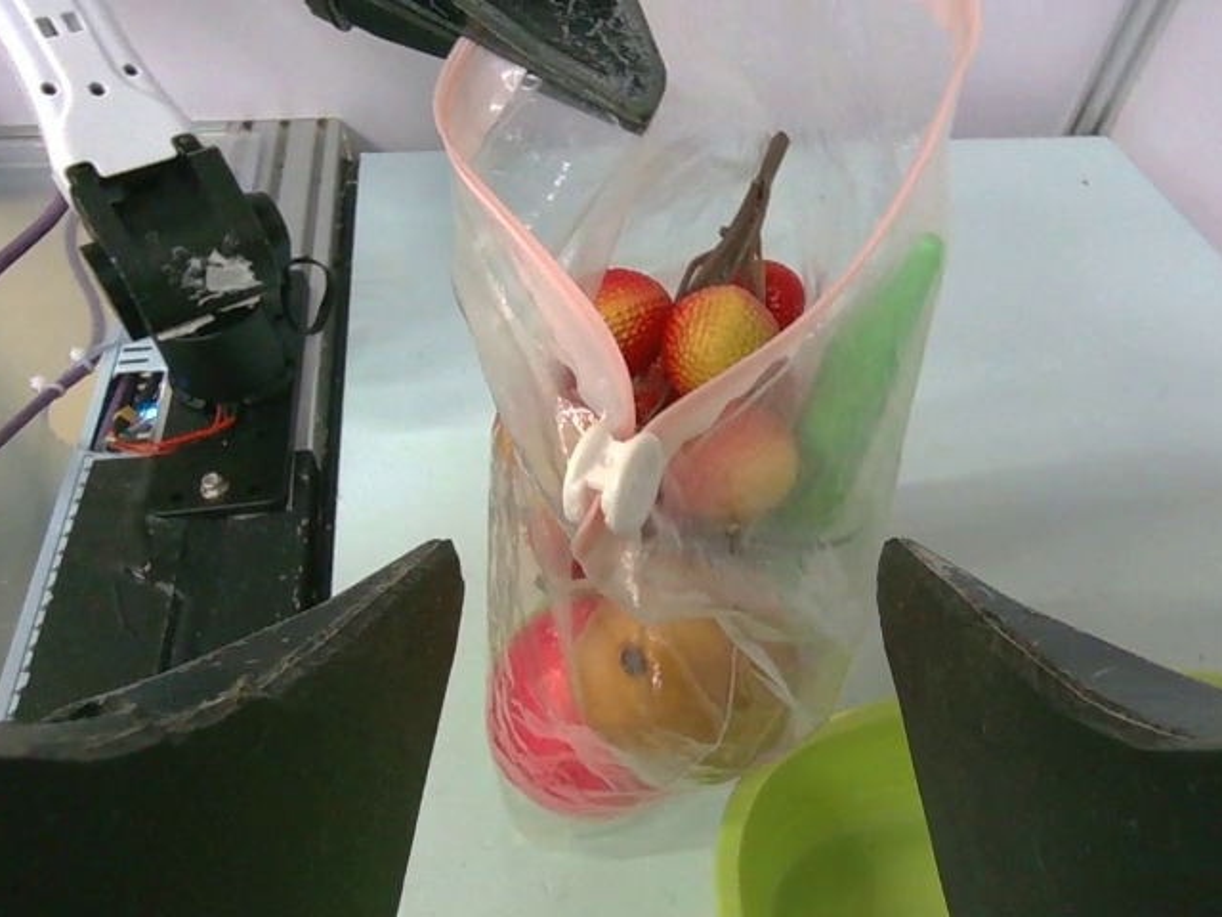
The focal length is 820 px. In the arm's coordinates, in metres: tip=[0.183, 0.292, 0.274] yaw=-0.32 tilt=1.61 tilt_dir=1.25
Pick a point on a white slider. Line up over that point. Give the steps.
White slider: pixel (613, 478)
Going straight down, the gripper lands at: (642, 713)
Gap right in the picture ≈ -0.010 m
Gap up in the picture ≈ -0.010 m, after correcting for the viewing angle (in raw pixels, the point is above the landing spot)
Picture right, in the arm's axes = (cos(yaw), sin(yaw)) = (cos(-0.32), sin(-0.32)) = (0.949, -0.315)
Picture up, in the arm's axes = (-sin(yaw), cos(yaw)) = (0.315, 0.949)
Move = gap right × picture right + gap up × picture up = -0.010 × (0.949, -0.315) + (-0.010) × (0.315, 0.949) = (-0.013, -0.006) m
Target = tip + move = (0.183, 0.292) + (-0.013, -0.006) = (0.170, 0.286) m
Distance to move = √((-0.013)² + (-0.006)²) = 0.014 m
Lined up to begin with (within 0.02 m)? 0.014 < 0.02, so yes
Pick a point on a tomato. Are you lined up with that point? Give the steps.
Tomato: pixel (527, 726)
Going straight down, the gripper lands at: (642, 713)
Gap right in the picture ≈ -0.031 m
Gap up in the picture ≈ 0.021 m
Picture right, in the arm's axes = (cos(yaw), sin(yaw)) = (cos(-0.32), sin(-0.32)) = (0.949, -0.315)
Picture up, in the arm's axes = (-sin(yaw), cos(yaw)) = (0.315, 0.949)
Move = gap right × picture right + gap up × picture up = -0.031 × (0.949, -0.315) + 0.021 × (0.315, 0.949) = (-0.023, 0.030) m
Target = tip + move = (0.183, 0.292) + (-0.023, 0.030) = (0.160, 0.322) m
Distance to move = √((-0.023)² + 0.030²) = 0.038 m
Lined up (within 0.02 m)? 0.038 ≥ 0.02, so no
